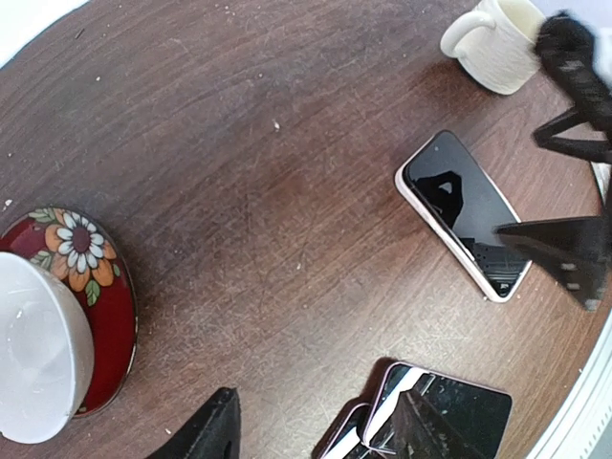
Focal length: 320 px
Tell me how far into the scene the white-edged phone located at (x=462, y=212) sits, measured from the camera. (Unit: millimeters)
250 mm.
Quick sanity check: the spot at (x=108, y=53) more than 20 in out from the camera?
No.
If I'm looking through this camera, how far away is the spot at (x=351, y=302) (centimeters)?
23.3 cm.
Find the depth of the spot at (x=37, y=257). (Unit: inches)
7.3 in.
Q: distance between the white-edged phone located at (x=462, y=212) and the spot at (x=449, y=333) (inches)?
4.0 in.
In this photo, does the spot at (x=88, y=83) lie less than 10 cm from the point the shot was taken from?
No.
